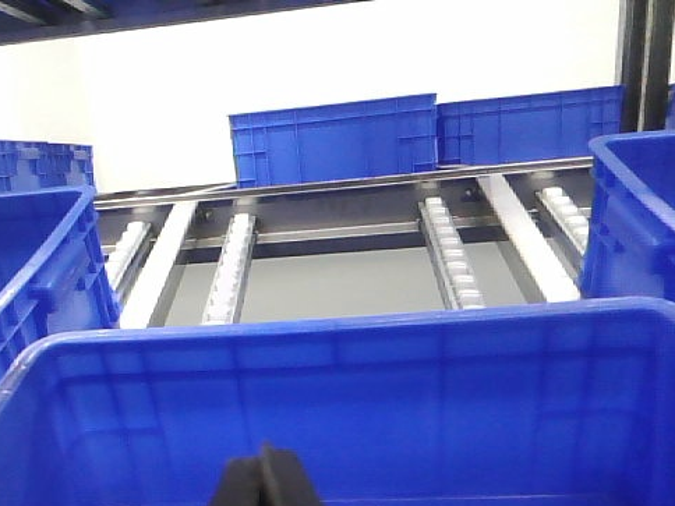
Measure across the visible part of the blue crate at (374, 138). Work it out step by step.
Actual span ≈ 42.2 cm
Opposite edges: (235, 152), (434, 131)
Span in the image = √((434 - 235)² + (152 - 131)²) = 200 px
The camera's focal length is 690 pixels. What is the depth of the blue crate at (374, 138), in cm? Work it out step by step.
Distance = focal length × actual span / span in the image = 690 × 42.2 / 200 = 145.6 cm
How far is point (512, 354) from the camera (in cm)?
45.5
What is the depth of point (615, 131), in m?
1.707
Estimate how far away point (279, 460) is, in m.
0.110
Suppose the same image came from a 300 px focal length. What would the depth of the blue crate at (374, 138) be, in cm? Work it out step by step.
Distance = focal length × actual span / span in the image = 300 × 42.2 / 200 = 63.3 cm
